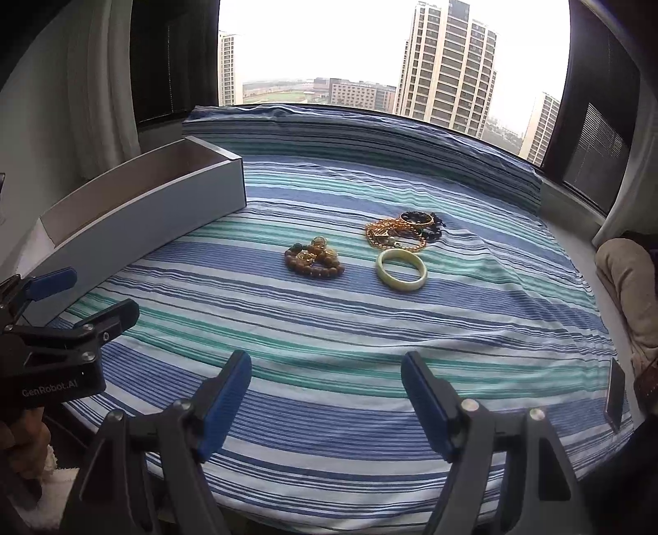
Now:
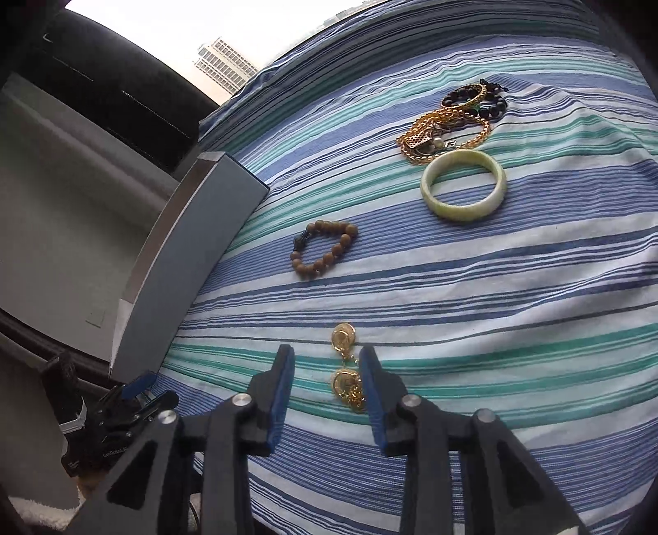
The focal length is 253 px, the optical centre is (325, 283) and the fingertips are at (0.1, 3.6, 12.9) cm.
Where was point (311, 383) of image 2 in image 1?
[279, 357]
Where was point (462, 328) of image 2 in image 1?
[389, 342]
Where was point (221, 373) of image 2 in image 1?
[166, 337]
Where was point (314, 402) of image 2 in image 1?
[282, 373]
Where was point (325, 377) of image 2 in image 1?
[291, 355]
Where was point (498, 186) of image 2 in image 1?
[422, 278]
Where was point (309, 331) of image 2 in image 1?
[278, 322]
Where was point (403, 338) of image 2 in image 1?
[354, 340]
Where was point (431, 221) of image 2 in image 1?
[377, 282]
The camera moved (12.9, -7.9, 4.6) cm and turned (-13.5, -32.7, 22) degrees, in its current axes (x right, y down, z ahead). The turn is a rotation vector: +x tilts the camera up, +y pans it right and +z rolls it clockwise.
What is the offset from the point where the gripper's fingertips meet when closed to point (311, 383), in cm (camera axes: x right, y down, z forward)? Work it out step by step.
In image 1: (279, 357)
Lens distortion: small
Without the rotation = (279, 357) rotated by (13.5, 32.7, -22) degrees = (447, 282)
Parallax in x = 447 - 311 = 136 px
Pixels from centre = 447 - 325 = 122 px
Depth = (focal length × move right - pixels from centre × move ahead) / parallax = (253 × 12.9 - 122 × 4.6) / 136 = (3263.7 - 561.2) / 136 = 2702.5 / 136 = 19.9 cm
Right of the camera ≈ -1.2 cm
Down from the camera ≈ 8.3 cm
From the fingertips = (right, down, depth) - fingertips = (-1.2, 8.3, 19.9) - (0.1, 3.6, 12.9) = (-1.3, 4.7, 7.0) cm
Between the fingers? no
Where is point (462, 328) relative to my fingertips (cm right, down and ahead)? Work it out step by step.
In image 1: (389, 342)
Lens distortion: large, but it mostly cancels out here
Without the rotation = (389, 342) rotated by (13.5, 32.7, -22) degrees = (603, 217)
Parallax in x = 603 - 462 = 141 px
Pixels from centre = 603 - 325 = 278 px
Depth = (focal length × move right - pixels from centre × move ahead) / parallax = (253 × 12.9 - 278 × 4.6) / 141 = (3263.7 - 1278.8) / 141 = 1984.9 / 141 = 14.1 cm
Right of the camera ≈ 8.7 cm
Down from the camera ≈ 2.8 cm
From the fingertips = (right, down, depth) - fingertips = (8.7, 2.8, 14.1) - (0.1, 3.6, 12.9) = (8.6, -0.8, 1.2) cm
Between the fingers? no
